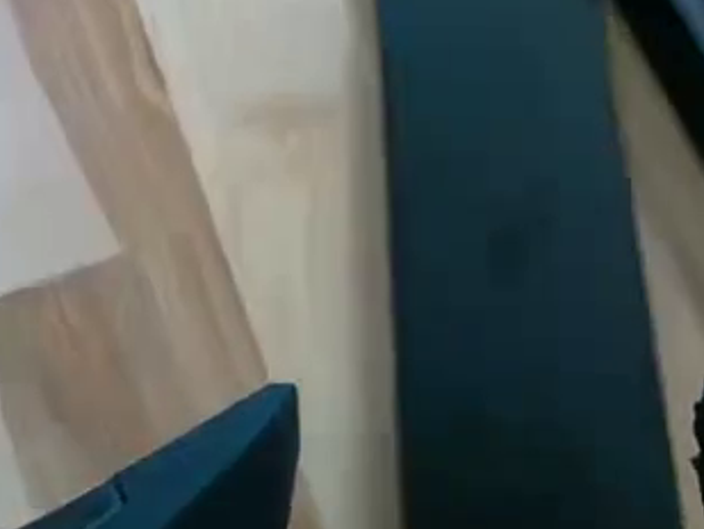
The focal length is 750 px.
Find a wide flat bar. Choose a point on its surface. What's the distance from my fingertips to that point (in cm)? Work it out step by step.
Where the fingertips would meet: at (519, 424), depth ≈ 10.9 cm
Wide flat bar: at (529, 343), depth ≈ 13.6 cm
Ahead = object depth - fingertip depth = 13.6 - 10.9 = 2.7 cm
Right of the fingertips ≈ 0.5 cm
Down from the fingertips ≈ -1.0 cm
Distance = sqrt(ahead^2 + right^2 + down^2) = sqrt(2.7^2 + 0.5^2 + (-1.0)^2) = 2.9 cm
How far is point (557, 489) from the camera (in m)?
0.130
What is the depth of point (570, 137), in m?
0.150
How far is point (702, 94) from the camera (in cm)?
15.5
